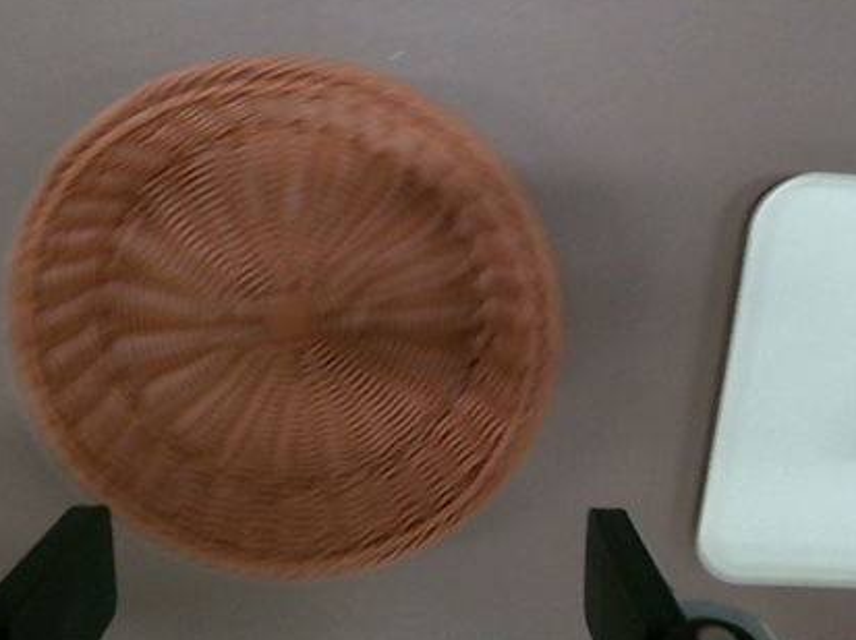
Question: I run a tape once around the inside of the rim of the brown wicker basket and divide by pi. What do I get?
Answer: 0.273 m

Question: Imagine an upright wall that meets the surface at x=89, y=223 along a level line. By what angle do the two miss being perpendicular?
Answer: 58°

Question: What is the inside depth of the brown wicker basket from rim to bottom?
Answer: 0.048 m

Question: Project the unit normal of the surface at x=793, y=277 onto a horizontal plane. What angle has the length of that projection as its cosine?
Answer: 89°

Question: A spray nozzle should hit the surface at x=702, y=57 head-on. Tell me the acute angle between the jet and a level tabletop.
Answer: 90°

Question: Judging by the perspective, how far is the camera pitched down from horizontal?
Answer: 71°

